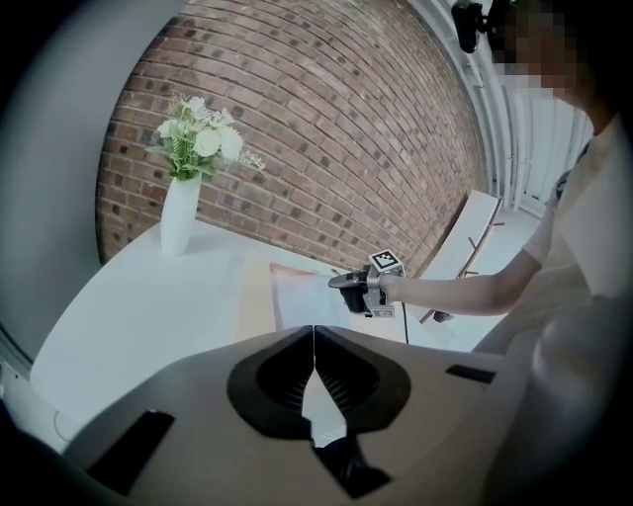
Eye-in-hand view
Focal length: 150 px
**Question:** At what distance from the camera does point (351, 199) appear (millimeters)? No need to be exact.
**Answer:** About 671 millimetres.

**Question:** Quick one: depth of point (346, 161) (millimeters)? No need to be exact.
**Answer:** It's roughly 572 millimetres from the lens.

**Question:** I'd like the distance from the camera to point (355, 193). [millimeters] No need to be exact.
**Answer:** It's about 661 millimetres away.

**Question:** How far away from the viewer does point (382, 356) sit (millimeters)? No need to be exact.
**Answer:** Approximately 60 millimetres.

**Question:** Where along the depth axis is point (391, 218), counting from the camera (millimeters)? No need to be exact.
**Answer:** 823 millimetres from the camera.

